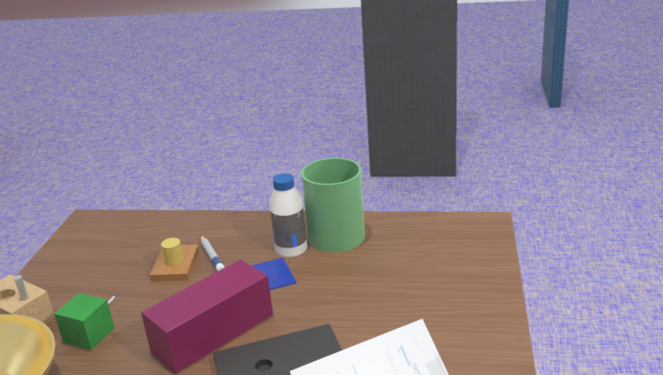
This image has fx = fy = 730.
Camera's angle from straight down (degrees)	62
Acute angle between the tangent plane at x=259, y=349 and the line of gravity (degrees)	90
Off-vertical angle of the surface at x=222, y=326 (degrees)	0
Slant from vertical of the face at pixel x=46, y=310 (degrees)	0
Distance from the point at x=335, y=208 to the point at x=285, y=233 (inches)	3.2
